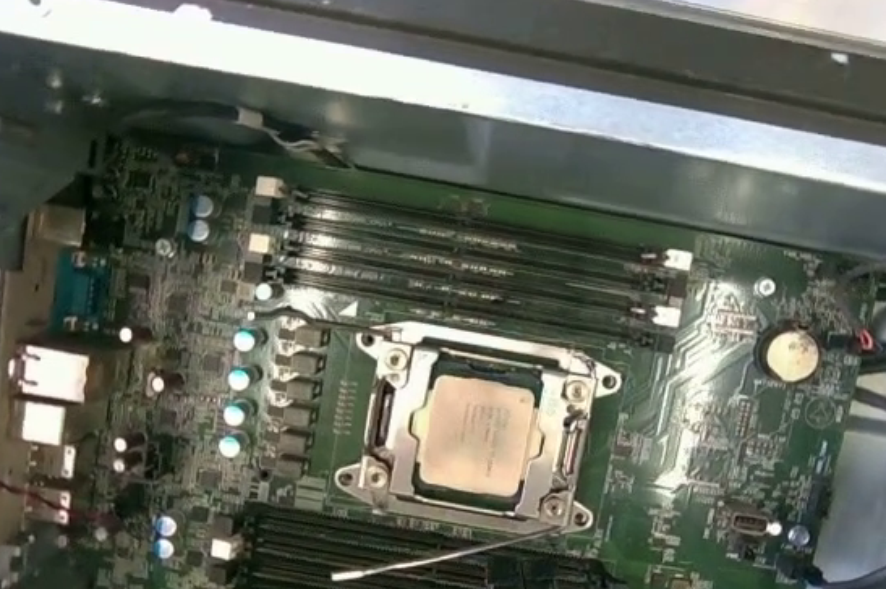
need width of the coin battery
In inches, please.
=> roughly 1 inch
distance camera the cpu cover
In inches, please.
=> It's about 10 inches away.
